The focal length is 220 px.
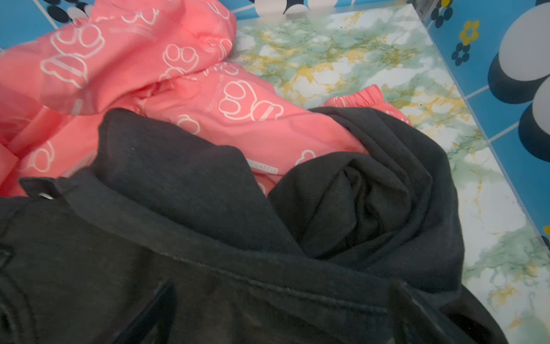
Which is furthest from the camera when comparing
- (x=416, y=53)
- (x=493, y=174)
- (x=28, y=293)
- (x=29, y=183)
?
(x=416, y=53)

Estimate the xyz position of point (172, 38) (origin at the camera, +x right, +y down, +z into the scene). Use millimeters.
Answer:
(-122, -150, 256)

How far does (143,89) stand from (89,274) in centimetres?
18.1

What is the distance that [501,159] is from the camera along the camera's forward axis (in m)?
0.311

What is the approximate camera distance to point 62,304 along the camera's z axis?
0.139 m

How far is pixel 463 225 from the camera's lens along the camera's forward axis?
0.796ft

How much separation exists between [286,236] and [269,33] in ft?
1.038

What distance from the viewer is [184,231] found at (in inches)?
4.39

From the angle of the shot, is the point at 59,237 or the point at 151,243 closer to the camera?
the point at 151,243

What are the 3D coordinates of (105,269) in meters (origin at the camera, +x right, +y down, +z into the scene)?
(-0.114, 0.061, 0.149)

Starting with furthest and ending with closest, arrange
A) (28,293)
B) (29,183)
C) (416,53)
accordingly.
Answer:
(416,53) > (29,183) > (28,293)

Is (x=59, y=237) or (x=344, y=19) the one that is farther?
(x=344, y=19)

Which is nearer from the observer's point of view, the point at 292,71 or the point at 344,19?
the point at 292,71

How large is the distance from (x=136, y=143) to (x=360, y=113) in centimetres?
20.4

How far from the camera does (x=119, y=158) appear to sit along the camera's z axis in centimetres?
15.4

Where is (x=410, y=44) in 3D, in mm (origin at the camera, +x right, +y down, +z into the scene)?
(209, -185, 327)

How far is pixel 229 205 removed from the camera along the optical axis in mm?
135

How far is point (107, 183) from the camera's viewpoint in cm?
13.8

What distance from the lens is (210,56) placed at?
0.273 metres

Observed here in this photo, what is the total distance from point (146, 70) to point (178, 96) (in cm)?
3.9

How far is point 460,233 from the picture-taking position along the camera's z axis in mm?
161

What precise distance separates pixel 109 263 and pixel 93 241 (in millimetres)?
17

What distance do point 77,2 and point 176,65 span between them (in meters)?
0.230
